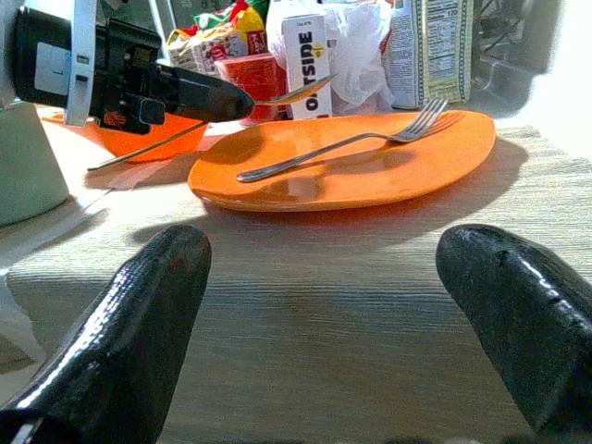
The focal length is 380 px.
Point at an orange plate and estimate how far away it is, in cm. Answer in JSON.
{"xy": [371, 171], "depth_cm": 24.0}
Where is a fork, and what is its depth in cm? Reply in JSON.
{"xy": [435, 106], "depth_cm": 29.7}
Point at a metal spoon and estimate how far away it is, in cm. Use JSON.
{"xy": [311, 88], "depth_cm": 38.1}
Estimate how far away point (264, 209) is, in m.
0.179
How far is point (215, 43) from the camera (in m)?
0.517
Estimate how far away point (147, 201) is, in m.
0.260
